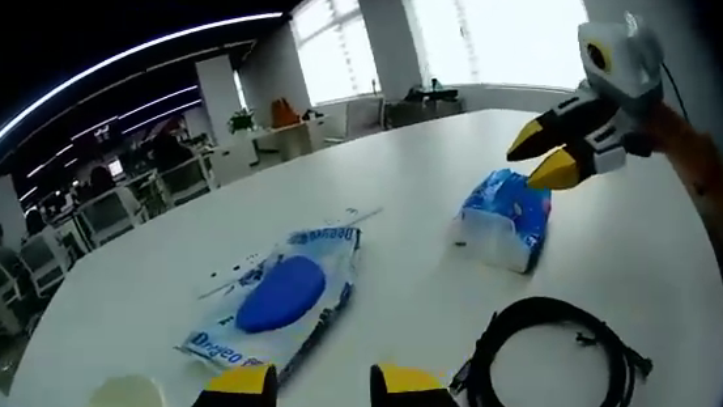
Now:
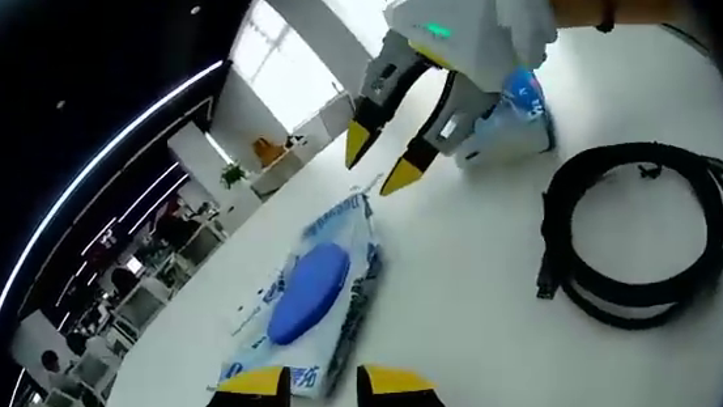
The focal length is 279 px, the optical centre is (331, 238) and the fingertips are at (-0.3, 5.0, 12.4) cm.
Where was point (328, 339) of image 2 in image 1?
[288, 348]
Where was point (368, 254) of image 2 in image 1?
[342, 291]
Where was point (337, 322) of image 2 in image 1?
[300, 338]
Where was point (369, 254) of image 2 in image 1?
[343, 291]
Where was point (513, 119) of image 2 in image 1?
[509, 233]
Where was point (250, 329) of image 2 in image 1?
[221, 303]
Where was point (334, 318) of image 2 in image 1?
[297, 332]
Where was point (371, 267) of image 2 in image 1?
[341, 303]
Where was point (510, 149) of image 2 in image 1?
[493, 256]
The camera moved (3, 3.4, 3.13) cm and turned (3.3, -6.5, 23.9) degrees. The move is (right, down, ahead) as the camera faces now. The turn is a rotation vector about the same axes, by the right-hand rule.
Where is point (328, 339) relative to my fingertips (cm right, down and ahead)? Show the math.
Same point in image 1: (288, 348)
Lens distortion: small
With the camera's turn undone = (288, 348) rotated by (-3.3, 6.5, -23.9) degrees = (371, 368)
Disparity in x = 371 - 328 = 43 px
Pixels from centre = 371 - 331 = 40 px
Depth = (focal length · move right - pixels from centre · move ahead) / disparity = (279 · 3 - 40 · 3.13) / 43 = (837 - 125.2) / 43 = 711.8 / 43 = 16.6 cm
Right of the camera ≈ -0.2 cm
Down from the camera ≈ 6.3 cm
From the fingertips = (right, down, depth) - fingertips = (-0.2, 6.3, 16.6) - (-0.3, 5.0, 12.4) = (0.1, 1.3, 4.2) cm
Would closing now pinch that exact spot? no
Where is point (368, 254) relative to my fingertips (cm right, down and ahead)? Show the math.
Same point in image 1: (342, 291)
Lens distortion: small
With the camera's turn undone = (342, 291) rotated by (-3.3, 6.5, -23.9) degrees = (398, 292)
Disparity in y = 292 - 254 = 38 px
Pixels from centre = 292 - 238 = 54 px
Depth = (focal length · move down - pixels from centre · move ahead) / disparity = (279 · 3.4 - 54 · 3.13) / 38 = (948.6 - 169.02) / 38 = 779.58 / 38 = 20.5 cm
Right of the camera = (x - centre x) · depth / focal length = (368 - 331) · 20.5 / 279 = 2.7 cm
Down from the camera = (y - centre y) · depth / focal length = (254 - 238) · 20.5 / 279 = 1.2 cm
From the fingertips = (right, down, depth) - fingertips = (2.7, 1.2, 20.5) - (-0.3, 5.0, 12.4) = (3.0, -3.8, 8.1) cm
Would closing now pinch that exact spot? no
